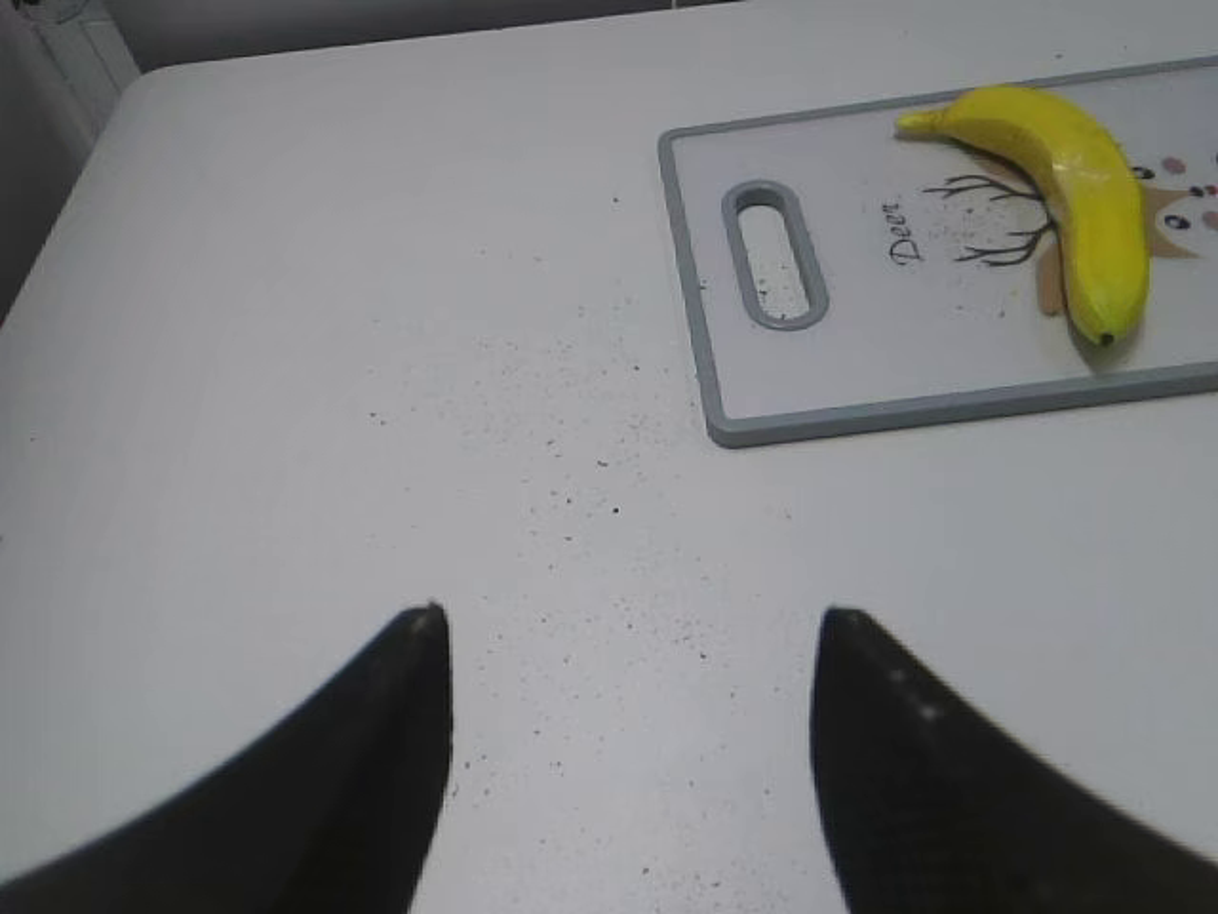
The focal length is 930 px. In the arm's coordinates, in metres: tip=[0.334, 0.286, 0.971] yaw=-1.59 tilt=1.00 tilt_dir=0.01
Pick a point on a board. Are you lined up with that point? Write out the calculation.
Board: pixel (914, 404)
Going straight down, the gripper lands: below the image
Offset right in the image: about 0.116 m
Offset up in the image: about 0.205 m
Image right, in the arm's axes = (cos(yaw), sin(yaw)) = (cos(-1.59), sin(-1.59)) = (-0.019, -1.000)
Image up, in the arm's axes = (-sin(yaw), cos(yaw)) = (1.000, -0.019)
Move = offset right * image right + offset up * image up = 0.116 * (-0.019, -1.000) + 0.205 * (1.000, -0.019) = (0.203, -0.120) m
Target = tip + move = (0.334, 0.286) + (0.203, -0.120) = (0.537, 0.166) m
Distance to move = sqrt(0.203^2 + (-0.120)^2) = 0.236 m
Lined up (within 0.02 m)? 0.236 >= 0.02, so no
